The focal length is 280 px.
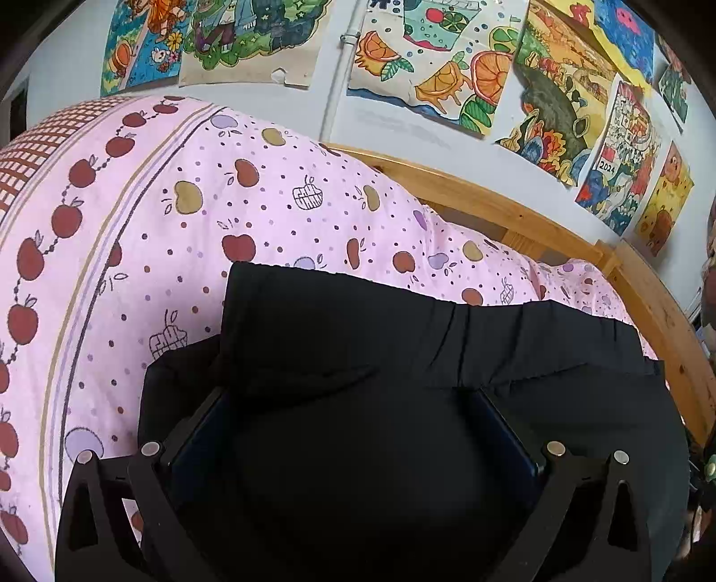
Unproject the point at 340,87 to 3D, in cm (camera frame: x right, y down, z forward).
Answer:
(-2.2, -36.1, 33.9)

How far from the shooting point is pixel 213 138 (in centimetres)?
12.3

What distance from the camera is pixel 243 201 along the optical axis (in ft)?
0.418

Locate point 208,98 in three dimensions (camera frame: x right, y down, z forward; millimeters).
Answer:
(-255, -373, 326)

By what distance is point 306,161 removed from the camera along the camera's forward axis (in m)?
0.162

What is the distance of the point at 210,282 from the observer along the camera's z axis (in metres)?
0.108

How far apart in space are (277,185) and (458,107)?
0.409 m

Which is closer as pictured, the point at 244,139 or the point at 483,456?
the point at 483,456

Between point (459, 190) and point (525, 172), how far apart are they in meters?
0.180

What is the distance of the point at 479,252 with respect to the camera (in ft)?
0.714

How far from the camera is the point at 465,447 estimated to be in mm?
94

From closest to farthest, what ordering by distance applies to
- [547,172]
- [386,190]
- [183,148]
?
[183,148] → [386,190] → [547,172]

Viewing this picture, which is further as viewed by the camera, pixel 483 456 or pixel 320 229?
pixel 320 229

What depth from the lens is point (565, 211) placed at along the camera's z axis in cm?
46.0

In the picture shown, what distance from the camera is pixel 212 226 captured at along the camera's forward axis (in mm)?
114

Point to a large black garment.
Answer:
(403, 340)

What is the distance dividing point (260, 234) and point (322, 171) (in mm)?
70

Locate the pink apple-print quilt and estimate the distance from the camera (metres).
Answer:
(148, 233), 0.091 metres

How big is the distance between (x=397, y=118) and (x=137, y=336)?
0.470 meters
